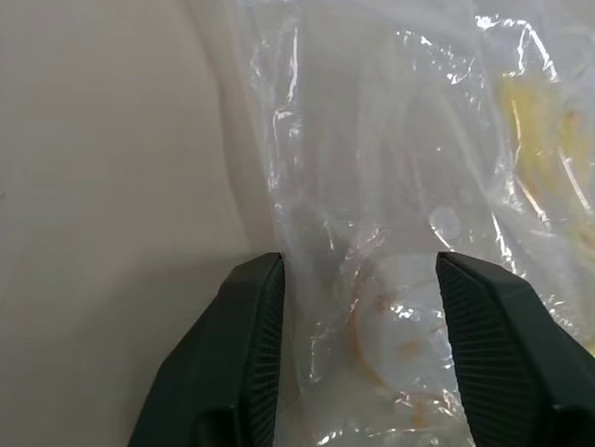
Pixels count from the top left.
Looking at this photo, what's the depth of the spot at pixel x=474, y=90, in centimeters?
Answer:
14.0cm.
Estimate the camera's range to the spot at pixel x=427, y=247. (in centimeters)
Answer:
11.8cm.
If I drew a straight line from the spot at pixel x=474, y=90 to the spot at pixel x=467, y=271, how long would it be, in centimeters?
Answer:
8.0cm.
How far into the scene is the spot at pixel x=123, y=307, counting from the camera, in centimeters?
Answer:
9.1cm.
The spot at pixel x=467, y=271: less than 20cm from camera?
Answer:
Yes.
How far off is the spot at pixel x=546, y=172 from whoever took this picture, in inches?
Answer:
5.7in.
